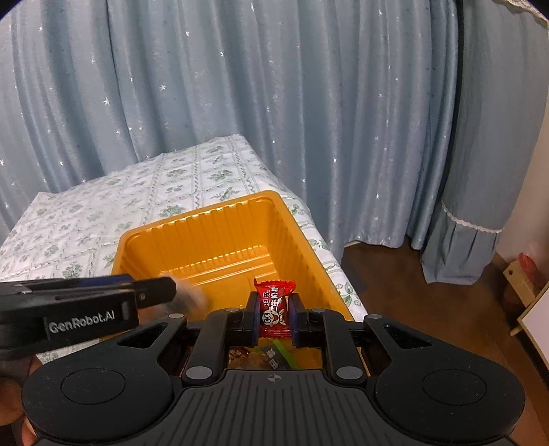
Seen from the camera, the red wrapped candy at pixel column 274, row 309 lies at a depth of 13.2 centimeters.
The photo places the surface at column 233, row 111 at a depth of 70.4 centimeters.
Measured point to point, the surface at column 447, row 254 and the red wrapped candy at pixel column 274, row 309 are 118.4 centimeters apart.
